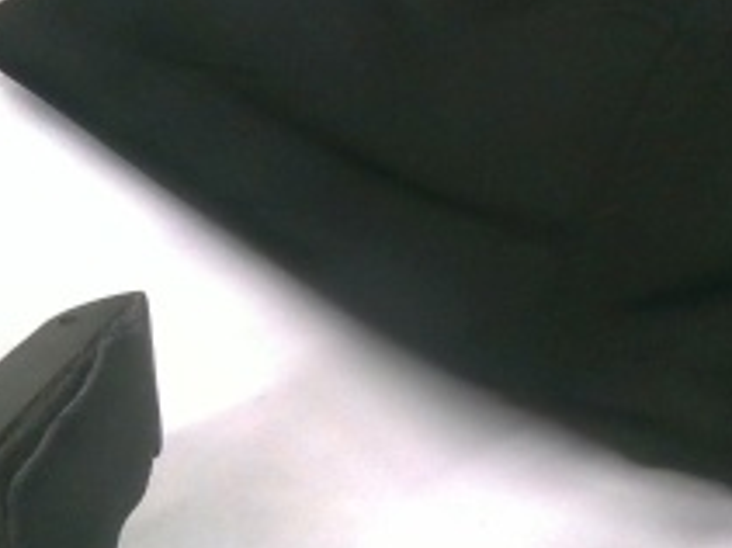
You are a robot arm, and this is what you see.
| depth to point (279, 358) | 0.130 meters |
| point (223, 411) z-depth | 0.126 meters |
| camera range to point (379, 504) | 0.122 meters |
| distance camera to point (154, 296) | 0.132 meters |
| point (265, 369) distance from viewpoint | 0.129 meters |
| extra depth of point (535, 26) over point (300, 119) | 0.026 meters |
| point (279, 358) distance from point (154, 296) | 0.025 meters |
